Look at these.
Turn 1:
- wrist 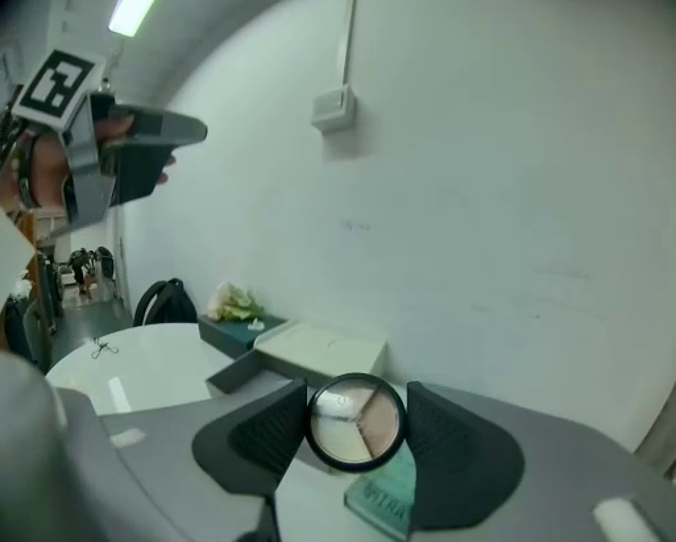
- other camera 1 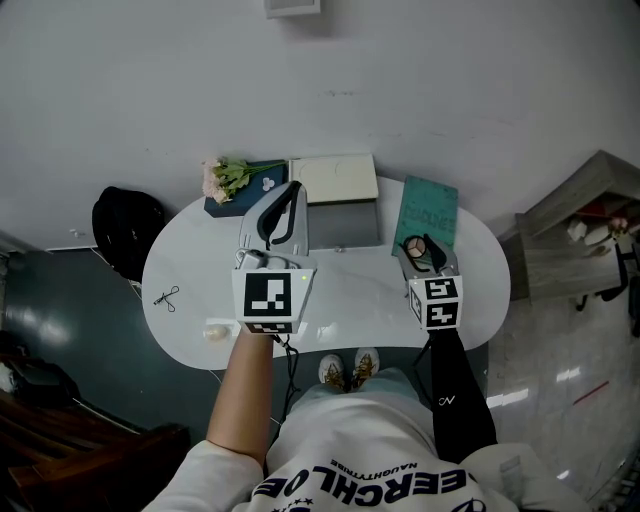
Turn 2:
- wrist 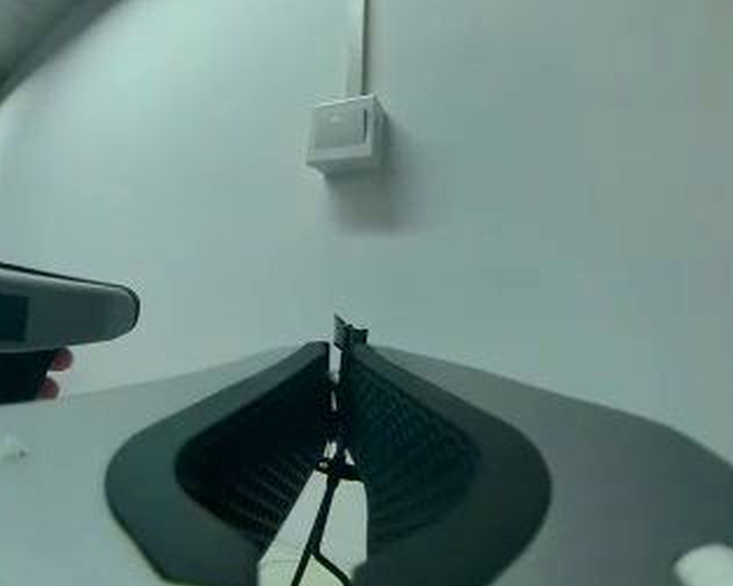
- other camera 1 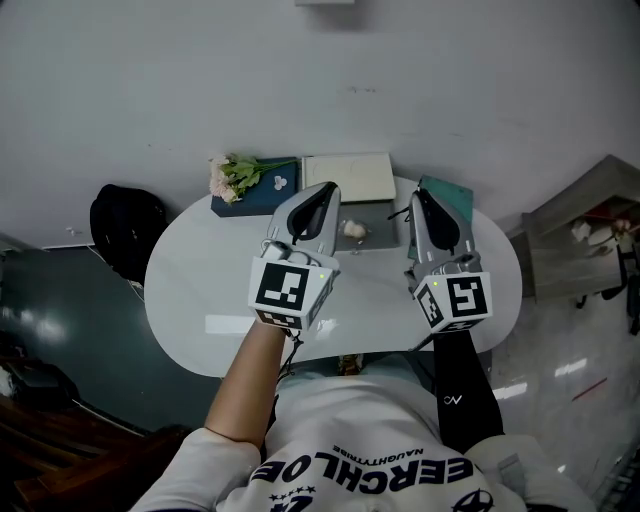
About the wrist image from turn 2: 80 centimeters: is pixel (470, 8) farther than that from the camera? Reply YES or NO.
NO
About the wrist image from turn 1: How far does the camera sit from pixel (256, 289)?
In camera coordinates, pixel (256, 289) has a depth of 57 centimeters.
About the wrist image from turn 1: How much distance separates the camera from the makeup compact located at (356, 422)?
The estimated depth of the makeup compact located at (356, 422) from the camera is 8 centimeters.
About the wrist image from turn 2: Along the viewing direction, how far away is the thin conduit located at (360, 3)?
The camera sees the thin conduit located at (360, 3) at a depth of 41 centimeters.
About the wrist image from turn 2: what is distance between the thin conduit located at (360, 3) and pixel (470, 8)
The direct distance between the thin conduit located at (360, 3) and pixel (470, 8) works out to 18 centimeters.
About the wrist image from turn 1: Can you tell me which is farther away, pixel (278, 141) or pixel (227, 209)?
Comparing pixel (227, 209) and pixel (278, 141), the more distant object is pixel (227, 209).
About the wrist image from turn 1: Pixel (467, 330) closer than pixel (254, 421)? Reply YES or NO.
NO
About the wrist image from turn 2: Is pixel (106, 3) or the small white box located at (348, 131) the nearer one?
Between pixel (106, 3) and the small white box located at (348, 131), the one that comes first in depth is the small white box located at (348, 131).
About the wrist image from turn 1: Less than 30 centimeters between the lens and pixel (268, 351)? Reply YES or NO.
NO
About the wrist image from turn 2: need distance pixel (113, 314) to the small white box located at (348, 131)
The vector from pixel (113, 314) to the small white box located at (348, 131) has a length of 31 centimeters.
